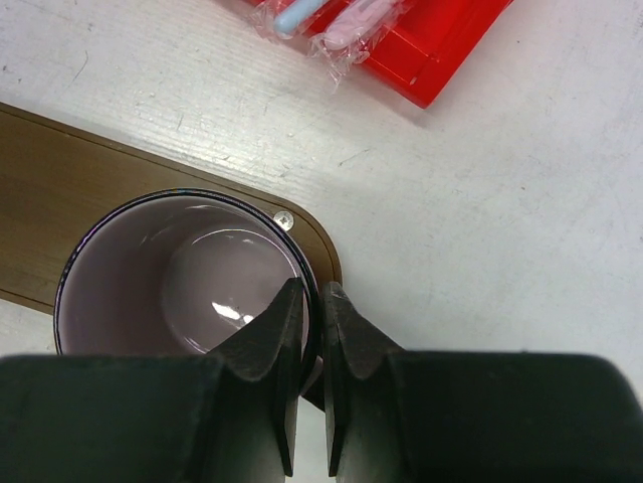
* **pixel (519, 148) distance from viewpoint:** 25.2 cm
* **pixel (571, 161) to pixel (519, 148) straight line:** 3.5 cm
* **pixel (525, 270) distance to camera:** 25.2 cm
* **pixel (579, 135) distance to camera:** 25.4 cm
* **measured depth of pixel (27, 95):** 23.7 cm
